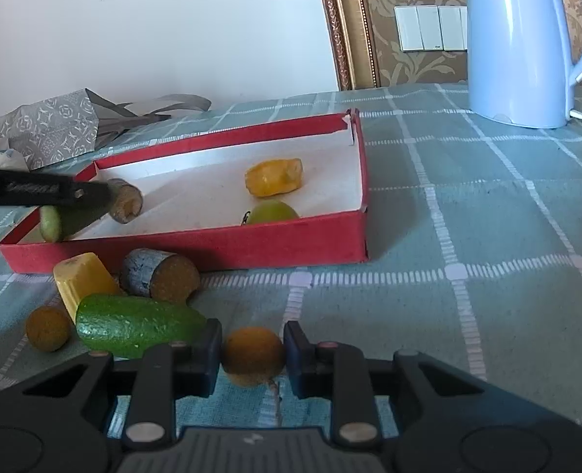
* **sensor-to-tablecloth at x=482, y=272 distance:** 18.7 centimeters
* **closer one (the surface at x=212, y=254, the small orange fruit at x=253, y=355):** The small orange fruit at x=253, y=355
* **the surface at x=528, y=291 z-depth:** 16.7 centimeters
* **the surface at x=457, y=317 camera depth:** 16.5 centimeters
